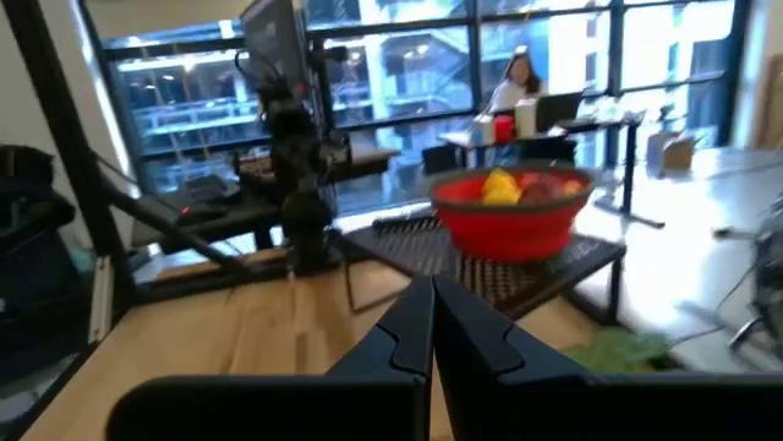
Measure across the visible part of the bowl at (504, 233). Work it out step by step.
Real span ≈ 14.5 cm
Edge pixels: (443, 222), (583, 205)
Span in pixels = √((583 − 443)² + (222 − 205)²) = 141 px
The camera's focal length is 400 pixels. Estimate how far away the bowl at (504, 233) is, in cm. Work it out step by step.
Depth = focal length × real span ÷ span in pixels = 400 × 14.5 ÷ 141 = 41.1 cm
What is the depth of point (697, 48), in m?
4.189
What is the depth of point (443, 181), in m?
0.531
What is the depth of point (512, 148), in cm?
282.2
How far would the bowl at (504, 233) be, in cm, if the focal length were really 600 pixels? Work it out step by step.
Depth = focal length × real span ÷ span in pixels = 600 × 14.5 ÷ 141 = 61.7 cm
